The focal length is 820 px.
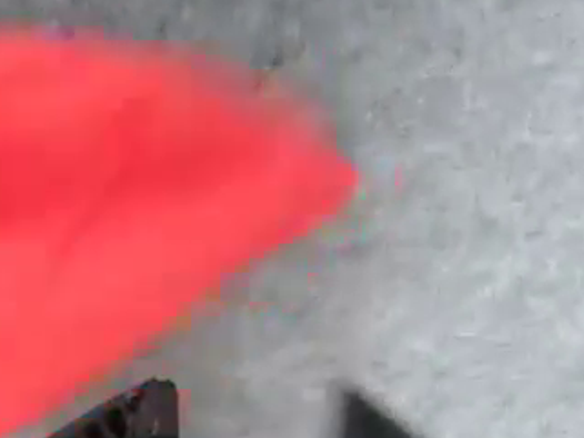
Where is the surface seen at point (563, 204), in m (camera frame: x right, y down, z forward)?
(0.084, -0.004, 0.264)

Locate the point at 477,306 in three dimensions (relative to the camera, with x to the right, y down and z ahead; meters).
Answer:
(0.059, 0.028, 0.266)

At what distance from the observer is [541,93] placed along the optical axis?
25.8cm

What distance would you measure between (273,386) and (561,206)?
10.7 cm

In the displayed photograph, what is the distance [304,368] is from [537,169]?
0.095 meters

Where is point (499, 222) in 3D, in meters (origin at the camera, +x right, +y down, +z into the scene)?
(0.065, 0.001, 0.262)

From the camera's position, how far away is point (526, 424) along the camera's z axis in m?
0.273

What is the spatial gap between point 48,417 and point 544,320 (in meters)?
0.161

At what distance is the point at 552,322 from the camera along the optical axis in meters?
0.269

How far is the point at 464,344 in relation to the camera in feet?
0.876

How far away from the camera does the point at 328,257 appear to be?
0.845 ft

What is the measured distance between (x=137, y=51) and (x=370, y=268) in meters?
0.097

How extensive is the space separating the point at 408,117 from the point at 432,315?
63 mm

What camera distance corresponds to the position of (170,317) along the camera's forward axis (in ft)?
0.809

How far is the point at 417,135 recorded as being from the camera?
0.255 meters

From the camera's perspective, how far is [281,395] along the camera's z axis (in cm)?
26.2

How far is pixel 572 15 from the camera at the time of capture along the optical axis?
0.256 m

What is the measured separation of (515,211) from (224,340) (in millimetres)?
100
